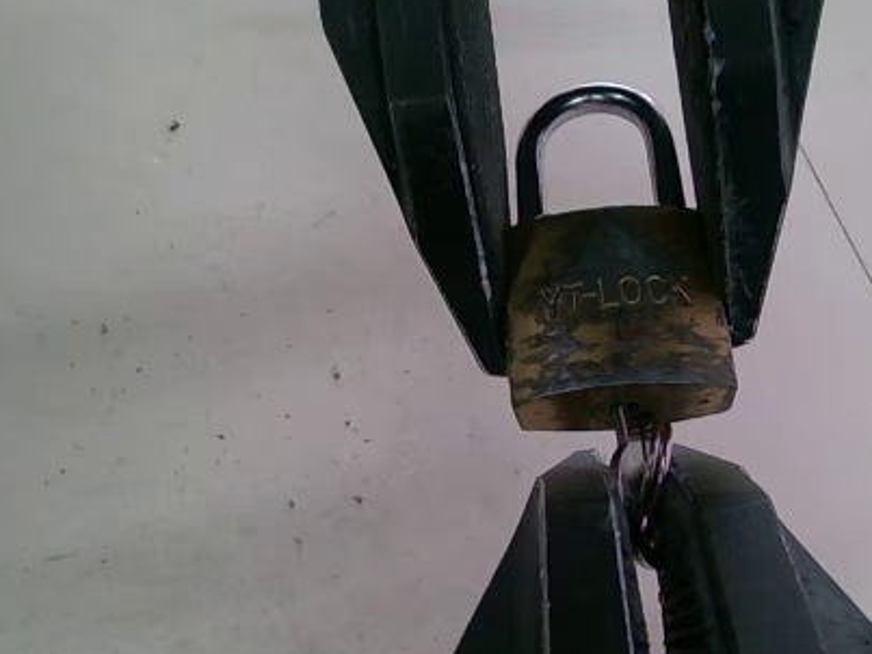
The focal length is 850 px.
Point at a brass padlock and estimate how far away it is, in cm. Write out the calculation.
Position in the image: (617, 319)
Edges: (514, 265), (703, 247)
Size in the image = √((703 - 514)² + (265 - 247)²) = 190 px
Physical size ≈ 2.1 cm
Distance from the camera = focal length × physical size / size in the image = 850 × 2.1 / 190 = 9.4 cm
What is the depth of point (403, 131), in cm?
8.6
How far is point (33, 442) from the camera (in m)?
0.16
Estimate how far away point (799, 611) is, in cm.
6.6
